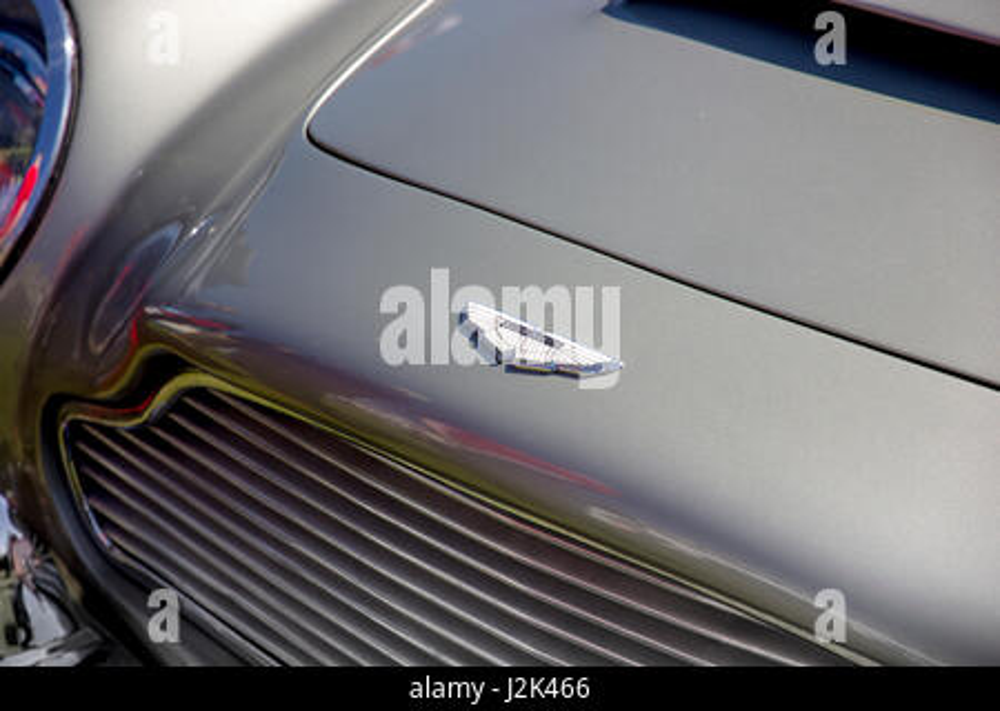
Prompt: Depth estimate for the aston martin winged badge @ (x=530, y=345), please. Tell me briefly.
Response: The aston martin winged badge @ (x=530, y=345) sits 82.9 centimetres from the camera.

